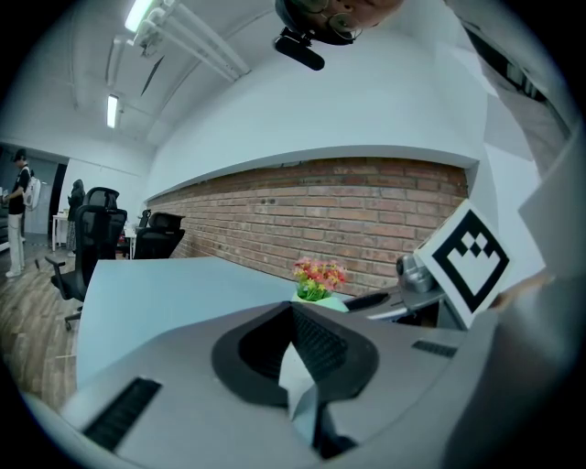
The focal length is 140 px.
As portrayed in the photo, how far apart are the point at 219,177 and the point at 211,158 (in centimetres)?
19.1

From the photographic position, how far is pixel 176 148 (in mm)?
1564

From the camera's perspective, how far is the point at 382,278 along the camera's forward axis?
550mm

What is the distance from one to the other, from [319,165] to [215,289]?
797 mm

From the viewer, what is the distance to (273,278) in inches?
28.98

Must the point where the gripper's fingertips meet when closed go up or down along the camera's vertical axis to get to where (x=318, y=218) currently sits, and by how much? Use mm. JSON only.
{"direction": "up", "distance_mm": 134}

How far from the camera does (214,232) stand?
3.538 ft

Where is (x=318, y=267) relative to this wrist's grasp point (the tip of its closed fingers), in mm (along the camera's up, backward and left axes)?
(-35, -239, -58)

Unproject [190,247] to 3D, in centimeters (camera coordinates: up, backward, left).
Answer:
(-14.5, -125.9, 107.3)

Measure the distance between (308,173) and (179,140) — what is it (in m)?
2.299

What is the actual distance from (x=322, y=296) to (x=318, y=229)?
398 millimetres

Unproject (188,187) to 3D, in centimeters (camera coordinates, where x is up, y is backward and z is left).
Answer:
(58.0, -142.6, 129.8)

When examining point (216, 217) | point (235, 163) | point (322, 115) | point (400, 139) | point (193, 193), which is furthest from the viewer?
point (193, 193)

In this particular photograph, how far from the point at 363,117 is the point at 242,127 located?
82.2cm

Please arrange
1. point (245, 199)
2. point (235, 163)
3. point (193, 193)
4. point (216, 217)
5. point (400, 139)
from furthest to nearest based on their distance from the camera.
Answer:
point (193, 193) > point (216, 217) > point (245, 199) > point (235, 163) > point (400, 139)

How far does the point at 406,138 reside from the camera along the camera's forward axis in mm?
409

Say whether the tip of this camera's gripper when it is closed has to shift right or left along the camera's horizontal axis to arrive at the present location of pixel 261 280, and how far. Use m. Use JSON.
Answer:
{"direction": "left", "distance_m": 0.170}

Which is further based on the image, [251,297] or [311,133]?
[311,133]

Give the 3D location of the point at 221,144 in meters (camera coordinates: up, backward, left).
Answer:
(0.733, -0.936, 0.585)

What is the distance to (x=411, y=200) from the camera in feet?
1.685

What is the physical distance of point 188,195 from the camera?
140.2cm

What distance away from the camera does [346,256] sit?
0.630 meters

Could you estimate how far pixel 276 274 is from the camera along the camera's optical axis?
0.782m

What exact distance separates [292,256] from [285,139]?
25.39 inches

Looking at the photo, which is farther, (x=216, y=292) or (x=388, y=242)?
(x=388, y=242)

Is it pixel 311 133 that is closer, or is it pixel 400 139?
pixel 400 139

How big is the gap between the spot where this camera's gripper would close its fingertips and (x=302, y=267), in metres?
0.246
